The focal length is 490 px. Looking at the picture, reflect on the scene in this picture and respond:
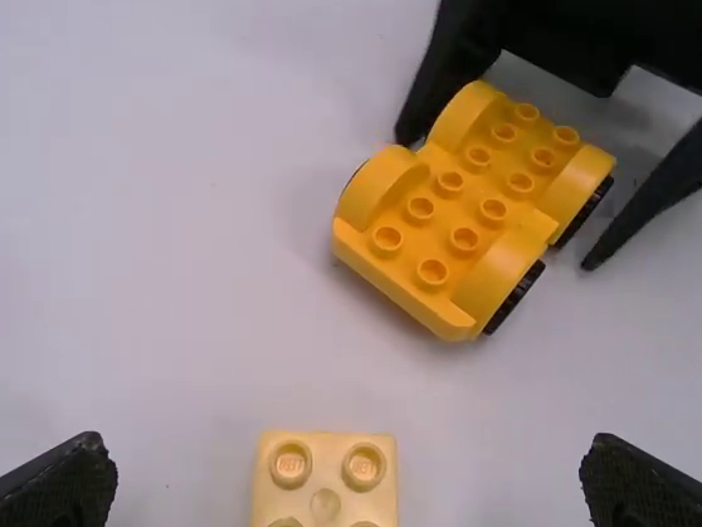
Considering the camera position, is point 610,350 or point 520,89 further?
point 520,89

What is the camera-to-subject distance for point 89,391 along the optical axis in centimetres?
13.0

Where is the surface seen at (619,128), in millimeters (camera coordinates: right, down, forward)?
(117, -58, 216)

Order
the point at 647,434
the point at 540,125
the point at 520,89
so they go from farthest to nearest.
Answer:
1. the point at 520,89
2. the point at 540,125
3. the point at 647,434

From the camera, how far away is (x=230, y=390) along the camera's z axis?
13.5cm

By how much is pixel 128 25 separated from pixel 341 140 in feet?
0.380

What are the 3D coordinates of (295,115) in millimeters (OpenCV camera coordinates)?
(-23, -59, 199)

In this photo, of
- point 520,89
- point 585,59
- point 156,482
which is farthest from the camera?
point 520,89

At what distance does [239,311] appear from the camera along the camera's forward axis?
14.9 cm

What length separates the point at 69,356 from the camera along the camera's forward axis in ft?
0.444

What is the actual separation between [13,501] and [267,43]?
0.676ft

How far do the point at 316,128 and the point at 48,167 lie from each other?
0.322ft

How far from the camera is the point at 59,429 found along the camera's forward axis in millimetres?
124

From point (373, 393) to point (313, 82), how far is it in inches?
5.39

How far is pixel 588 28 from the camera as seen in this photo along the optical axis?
19.4 cm

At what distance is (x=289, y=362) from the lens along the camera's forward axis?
5.56 inches

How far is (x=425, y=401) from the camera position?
13.9 cm

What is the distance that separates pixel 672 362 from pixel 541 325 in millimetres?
42

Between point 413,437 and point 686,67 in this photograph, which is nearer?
point 413,437

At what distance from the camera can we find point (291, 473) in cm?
10.6

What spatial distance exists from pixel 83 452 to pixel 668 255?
0.630 ft

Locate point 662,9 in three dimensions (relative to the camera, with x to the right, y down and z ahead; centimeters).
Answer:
(10.3, -8.4, 16.6)

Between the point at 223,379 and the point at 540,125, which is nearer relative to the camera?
the point at 223,379
